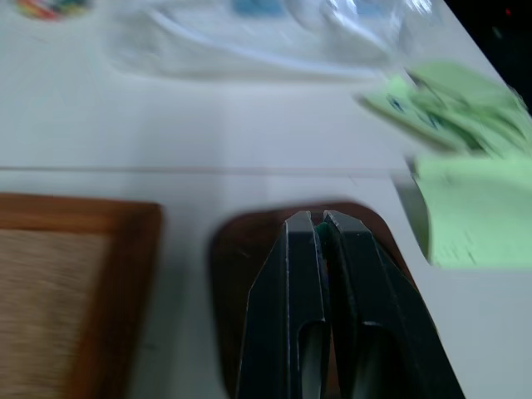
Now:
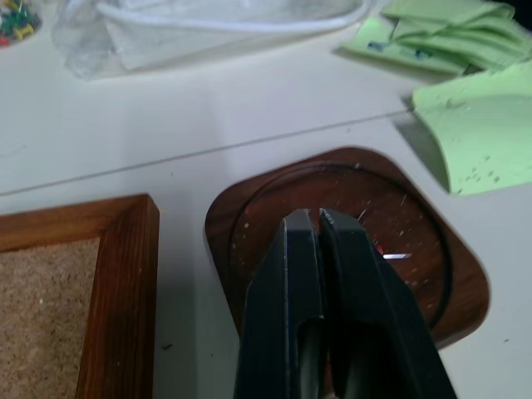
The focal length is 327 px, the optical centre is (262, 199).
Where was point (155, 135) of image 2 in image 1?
[177, 145]
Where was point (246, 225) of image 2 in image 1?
[245, 255]
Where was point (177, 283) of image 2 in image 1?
[172, 292]
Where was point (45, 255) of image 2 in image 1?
[58, 240]
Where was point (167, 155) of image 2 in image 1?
[184, 166]
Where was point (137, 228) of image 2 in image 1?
[147, 235]
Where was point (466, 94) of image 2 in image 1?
[465, 174]
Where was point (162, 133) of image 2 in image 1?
[184, 144]
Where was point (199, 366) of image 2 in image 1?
[177, 373]
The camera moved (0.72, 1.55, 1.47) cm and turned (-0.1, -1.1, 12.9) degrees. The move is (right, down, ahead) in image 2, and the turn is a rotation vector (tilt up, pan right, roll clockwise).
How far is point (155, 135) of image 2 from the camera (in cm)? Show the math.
In image 1: (177, 145)
Lens distortion: small
With the camera's turn undone = (177, 145) rotated by (0.1, 1.1, -12.9) degrees = (174, 164)
Parallax in y = 164 - 135 = 29 px
Pixels from centre = 164 - 199 = -35 px
Depth = (focal length * move down - pixels from centre * move ahead) / parallax = (327 * 1.55 - (-35) * 1.47) / 29 = (506.85 - (-51.45)) / 29 = 558.3 / 29 = 19.3 cm
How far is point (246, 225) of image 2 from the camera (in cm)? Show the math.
In image 1: (245, 255)
Lens distortion: small
With the camera's turn undone = (245, 255) rotated by (0.1, 1.1, -12.9) degrees = (264, 256)
Parallax in y = 256 - 225 = 31 px
Pixels from centre = 256 - 199 = 57 px
Depth = (focal length * move down - pixels from centre * move ahead) / parallax = (327 * 1.55 - 57 * 1.47) / 31 = (506.85 - 83.79) / 31 = 423.06 / 31 = 13.6 cm
